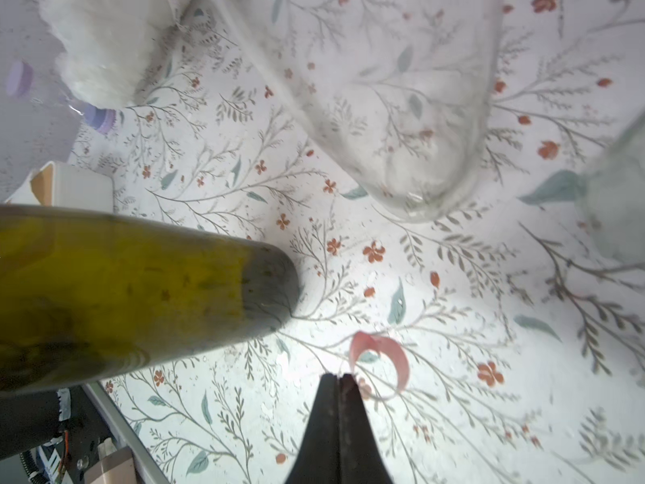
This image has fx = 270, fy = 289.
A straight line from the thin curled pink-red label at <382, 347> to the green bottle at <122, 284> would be 164mm long.
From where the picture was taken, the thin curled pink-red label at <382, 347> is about 201mm away.
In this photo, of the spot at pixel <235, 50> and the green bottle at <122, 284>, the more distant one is the spot at pixel <235, 50>.
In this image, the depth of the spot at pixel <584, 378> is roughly 145mm.
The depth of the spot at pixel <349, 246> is 224mm.
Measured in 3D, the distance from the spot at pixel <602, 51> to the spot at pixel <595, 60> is 6mm.
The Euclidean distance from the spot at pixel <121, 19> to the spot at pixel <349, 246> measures 309mm.
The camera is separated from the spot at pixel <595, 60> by 159mm.
